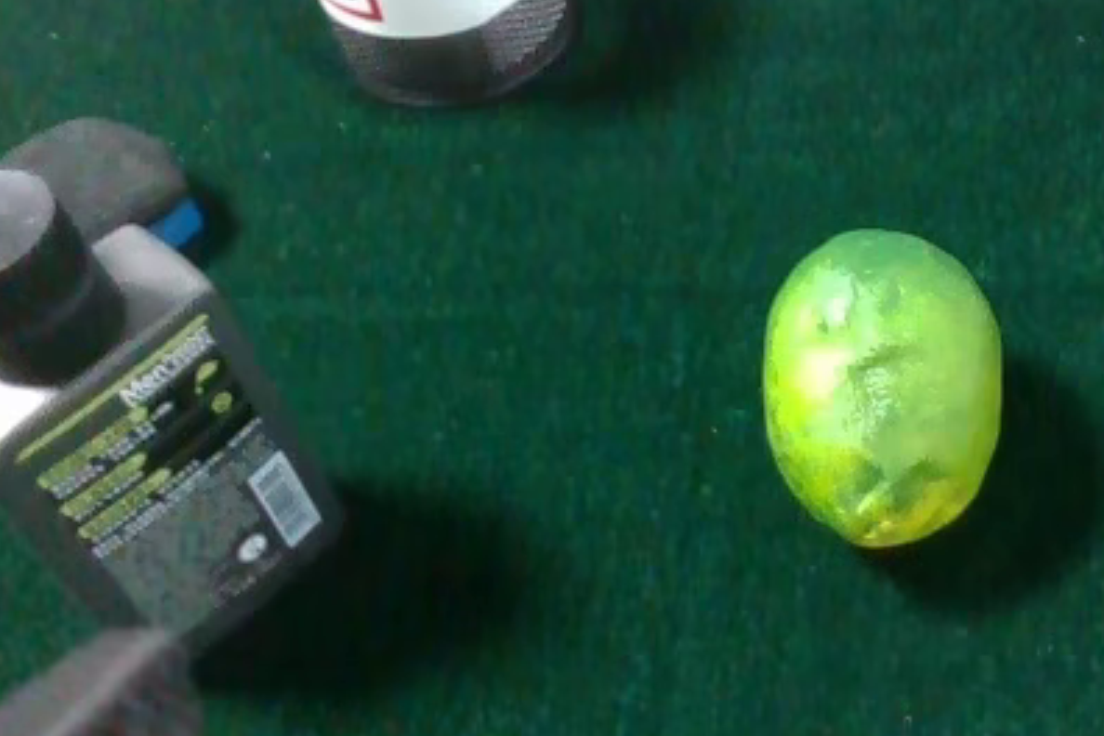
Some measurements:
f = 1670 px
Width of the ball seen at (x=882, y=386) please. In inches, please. I'd estimate 2.3in.
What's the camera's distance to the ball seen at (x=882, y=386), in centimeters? About 39.3cm.
